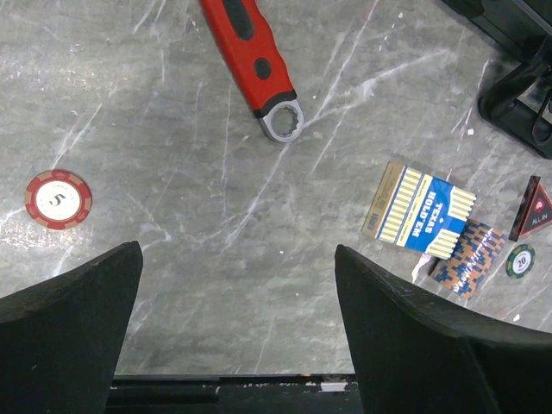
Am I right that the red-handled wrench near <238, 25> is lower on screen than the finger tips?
no

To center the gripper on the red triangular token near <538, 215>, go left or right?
right

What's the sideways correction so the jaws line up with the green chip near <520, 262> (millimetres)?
right: 300

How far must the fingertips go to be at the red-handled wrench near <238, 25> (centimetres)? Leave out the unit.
16.3

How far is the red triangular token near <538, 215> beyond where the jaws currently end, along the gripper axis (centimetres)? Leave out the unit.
16.2

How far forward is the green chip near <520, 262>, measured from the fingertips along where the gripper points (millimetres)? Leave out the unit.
132

